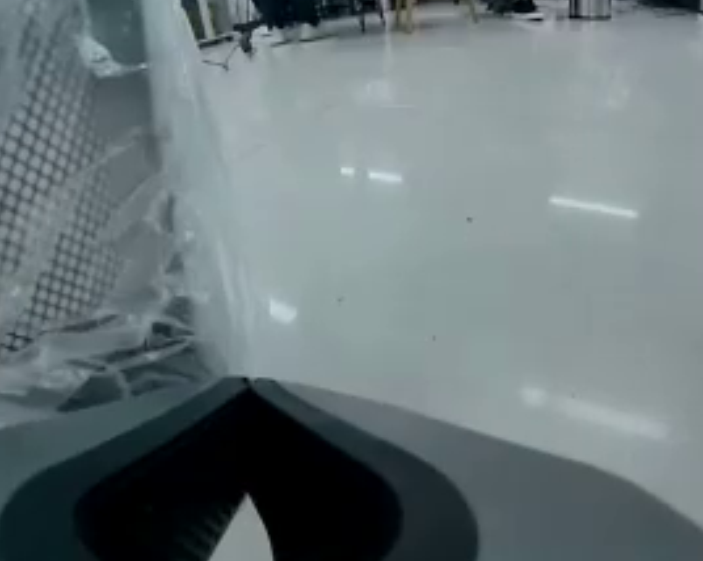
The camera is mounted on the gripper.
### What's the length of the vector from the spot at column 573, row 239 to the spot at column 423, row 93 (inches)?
approx 22 in

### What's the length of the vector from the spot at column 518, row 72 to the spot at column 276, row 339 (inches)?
approx 37 in

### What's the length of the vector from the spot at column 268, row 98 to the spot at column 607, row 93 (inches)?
approx 30 in

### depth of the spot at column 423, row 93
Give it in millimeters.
About 780 mm from the camera.

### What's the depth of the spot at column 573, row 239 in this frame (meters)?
The camera is 0.35 m from the spot at column 573, row 239.

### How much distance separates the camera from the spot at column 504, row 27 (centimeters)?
Roughly 167 cm from the viewpoint.

